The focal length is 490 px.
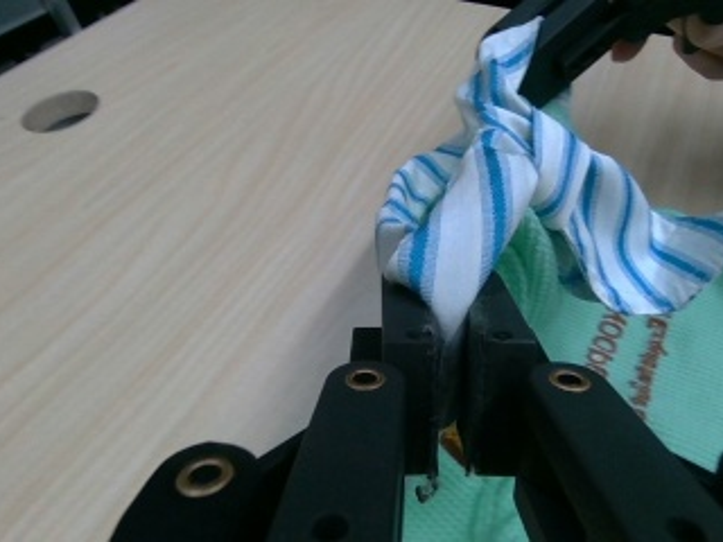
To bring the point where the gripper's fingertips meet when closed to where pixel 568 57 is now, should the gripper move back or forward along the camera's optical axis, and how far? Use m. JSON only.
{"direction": "forward", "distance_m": 0.035}

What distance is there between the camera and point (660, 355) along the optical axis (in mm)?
190

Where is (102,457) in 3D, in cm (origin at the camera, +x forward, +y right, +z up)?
(18.8, -9.6, -6.9)

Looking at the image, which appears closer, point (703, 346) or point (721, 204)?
point (703, 346)

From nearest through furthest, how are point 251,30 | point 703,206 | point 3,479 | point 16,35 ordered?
point 3,479 < point 703,206 < point 251,30 < point 16,35

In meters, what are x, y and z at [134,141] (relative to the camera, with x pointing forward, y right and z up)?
(0.314, -0.141, 0.081)

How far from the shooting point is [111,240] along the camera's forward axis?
26.0cm

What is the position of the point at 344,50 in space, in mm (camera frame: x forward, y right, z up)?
(362, -12, 162)

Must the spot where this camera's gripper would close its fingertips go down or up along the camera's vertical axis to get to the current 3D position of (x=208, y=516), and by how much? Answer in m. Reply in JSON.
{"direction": "down", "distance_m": 0.017}

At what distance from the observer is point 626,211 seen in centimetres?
11.3

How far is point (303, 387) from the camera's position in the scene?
197mm

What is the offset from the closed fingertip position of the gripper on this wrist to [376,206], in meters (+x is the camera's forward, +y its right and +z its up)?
(0.145, -0.009, 0.041)

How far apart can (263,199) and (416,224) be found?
0.19 metres

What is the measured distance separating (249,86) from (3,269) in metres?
0.18

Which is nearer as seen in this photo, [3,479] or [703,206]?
[3,479]

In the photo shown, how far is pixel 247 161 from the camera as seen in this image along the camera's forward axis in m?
0.29

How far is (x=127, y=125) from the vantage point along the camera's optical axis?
0.33m

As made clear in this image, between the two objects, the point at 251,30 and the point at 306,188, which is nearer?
the point at 306,188

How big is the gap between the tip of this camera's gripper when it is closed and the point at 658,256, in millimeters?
60

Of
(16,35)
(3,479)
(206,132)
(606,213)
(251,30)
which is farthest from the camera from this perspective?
(16,35)

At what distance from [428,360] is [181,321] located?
17.4 cm

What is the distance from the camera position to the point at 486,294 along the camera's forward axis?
3.48 inches

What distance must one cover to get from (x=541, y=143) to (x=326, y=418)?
0.07 metres

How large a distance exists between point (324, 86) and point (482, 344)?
0.977 ft

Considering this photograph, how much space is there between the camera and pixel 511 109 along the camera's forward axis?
0.12m

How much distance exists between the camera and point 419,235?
88 mm

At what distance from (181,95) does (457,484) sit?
0.999 feet
